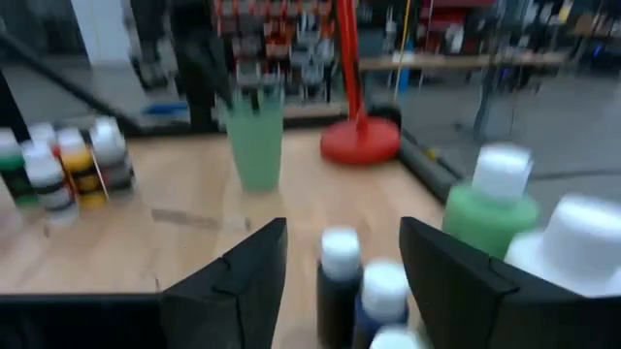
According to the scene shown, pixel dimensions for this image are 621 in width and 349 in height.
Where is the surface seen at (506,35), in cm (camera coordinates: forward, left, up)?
(276.5, -172.4, 125.4)

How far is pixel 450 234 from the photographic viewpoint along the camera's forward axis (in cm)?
19.4

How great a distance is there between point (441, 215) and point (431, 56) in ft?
7.383

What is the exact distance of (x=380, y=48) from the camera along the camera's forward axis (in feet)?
6.890

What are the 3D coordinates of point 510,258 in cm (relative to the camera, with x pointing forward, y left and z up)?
(14.8, -9.4, -3.8)

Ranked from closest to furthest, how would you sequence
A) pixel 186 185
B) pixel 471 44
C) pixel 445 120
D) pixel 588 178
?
pixel 186 185
pixel 588 178
pixel 471 44
pixel 445 120

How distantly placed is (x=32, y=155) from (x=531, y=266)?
1.591ft

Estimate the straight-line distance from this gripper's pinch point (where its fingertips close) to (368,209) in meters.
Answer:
0.335

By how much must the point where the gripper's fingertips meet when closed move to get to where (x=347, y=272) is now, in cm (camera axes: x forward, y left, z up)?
(10.4, -1.4, -4.6)

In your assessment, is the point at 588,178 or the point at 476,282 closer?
the point at 476,282

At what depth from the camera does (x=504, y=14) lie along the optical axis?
4.066 metres

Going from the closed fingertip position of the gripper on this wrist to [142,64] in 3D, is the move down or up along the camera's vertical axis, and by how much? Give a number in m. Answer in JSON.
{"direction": "up", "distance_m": 0.162}

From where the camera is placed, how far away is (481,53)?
7.902 ft

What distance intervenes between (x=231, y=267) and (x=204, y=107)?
654mm

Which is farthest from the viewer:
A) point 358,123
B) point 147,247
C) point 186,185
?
point 358,123

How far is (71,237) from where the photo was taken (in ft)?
1.256

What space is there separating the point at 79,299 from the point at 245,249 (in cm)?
4.5

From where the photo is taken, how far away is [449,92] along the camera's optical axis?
4215 millimetres

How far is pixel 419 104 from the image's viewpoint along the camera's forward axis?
3811mm

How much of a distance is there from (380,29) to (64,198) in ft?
6.723

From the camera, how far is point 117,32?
409.5 centimetres

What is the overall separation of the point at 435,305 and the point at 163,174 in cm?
53.1

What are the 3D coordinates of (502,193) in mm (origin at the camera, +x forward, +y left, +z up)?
(177, -107, -9)

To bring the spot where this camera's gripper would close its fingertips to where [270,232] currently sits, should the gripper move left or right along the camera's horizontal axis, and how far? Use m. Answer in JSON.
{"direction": "left", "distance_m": 0.023}

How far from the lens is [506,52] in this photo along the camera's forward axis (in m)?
2.479

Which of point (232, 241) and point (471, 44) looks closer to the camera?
point (232, 241)

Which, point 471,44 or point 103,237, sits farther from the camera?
point 471,44
